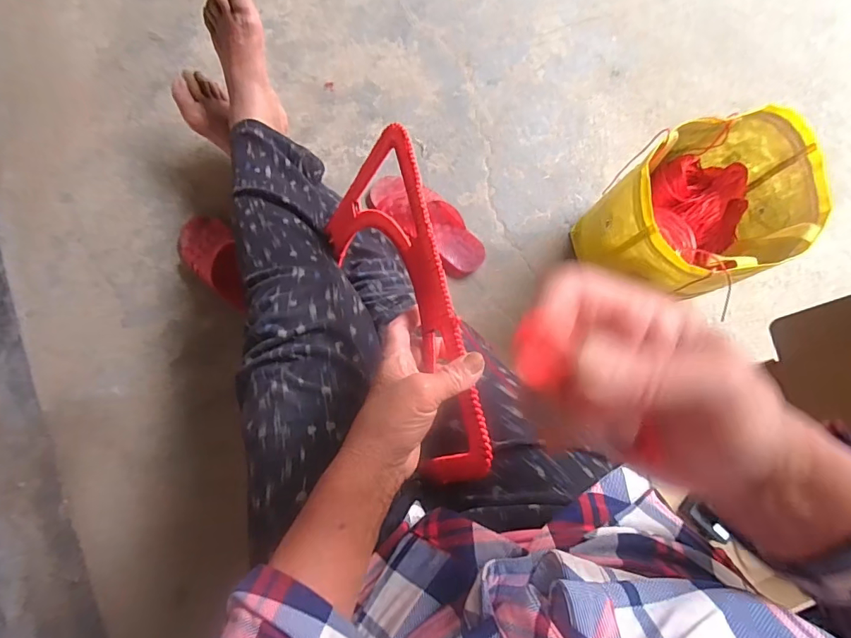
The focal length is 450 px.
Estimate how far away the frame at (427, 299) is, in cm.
44.6
